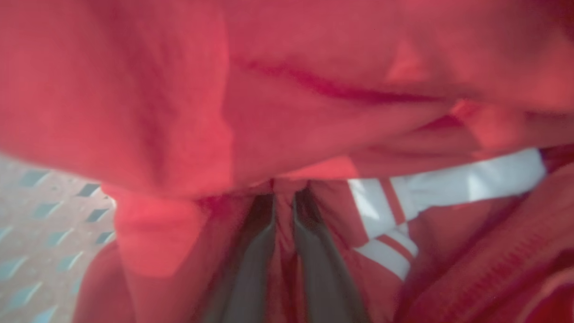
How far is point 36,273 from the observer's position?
0.559ft

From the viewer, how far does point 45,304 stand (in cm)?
17.9

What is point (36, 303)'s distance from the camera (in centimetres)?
17.9

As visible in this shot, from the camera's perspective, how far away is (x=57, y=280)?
0.173 metres

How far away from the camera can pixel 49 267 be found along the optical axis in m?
0.169

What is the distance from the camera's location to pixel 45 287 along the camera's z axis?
176 millimetres
